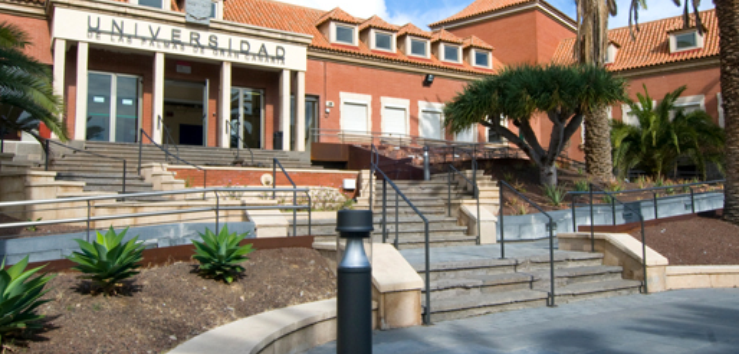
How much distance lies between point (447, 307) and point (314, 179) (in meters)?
10.9

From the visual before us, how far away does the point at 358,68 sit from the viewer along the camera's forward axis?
983 inches

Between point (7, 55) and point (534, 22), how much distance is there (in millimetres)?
24695

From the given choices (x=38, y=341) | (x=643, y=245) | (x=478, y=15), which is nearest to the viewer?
(x=38, y=341)

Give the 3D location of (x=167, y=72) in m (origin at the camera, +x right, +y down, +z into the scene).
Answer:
(-7.03, -3.66, 21.14)

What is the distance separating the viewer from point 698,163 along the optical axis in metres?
21.5

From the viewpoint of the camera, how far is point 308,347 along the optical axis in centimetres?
552

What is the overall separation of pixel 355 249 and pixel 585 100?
44.3 ft

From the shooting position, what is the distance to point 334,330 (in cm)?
596

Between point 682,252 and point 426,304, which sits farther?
point 682,252

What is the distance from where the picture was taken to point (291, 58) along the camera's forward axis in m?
21.5

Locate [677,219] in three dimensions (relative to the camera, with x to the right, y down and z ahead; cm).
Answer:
(663, 92, 1228)

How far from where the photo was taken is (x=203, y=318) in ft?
17.9

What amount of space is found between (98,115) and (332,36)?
382 inches

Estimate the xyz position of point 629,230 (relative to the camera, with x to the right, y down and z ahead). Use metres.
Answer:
(5.00, 1.04, 11.08)

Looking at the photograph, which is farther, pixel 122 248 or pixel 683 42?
pixel 683 42

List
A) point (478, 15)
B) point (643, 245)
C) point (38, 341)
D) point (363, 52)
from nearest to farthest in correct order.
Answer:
point (38, 341) → point (643, 245) → point (363, 52) → point (478, 15)

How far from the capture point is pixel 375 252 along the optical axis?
7024mm

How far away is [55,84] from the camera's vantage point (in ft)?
56.4

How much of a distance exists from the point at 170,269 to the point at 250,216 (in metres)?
3.24

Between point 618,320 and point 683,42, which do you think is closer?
point 618,320

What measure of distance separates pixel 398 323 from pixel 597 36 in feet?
47.0

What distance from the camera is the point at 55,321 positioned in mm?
4687
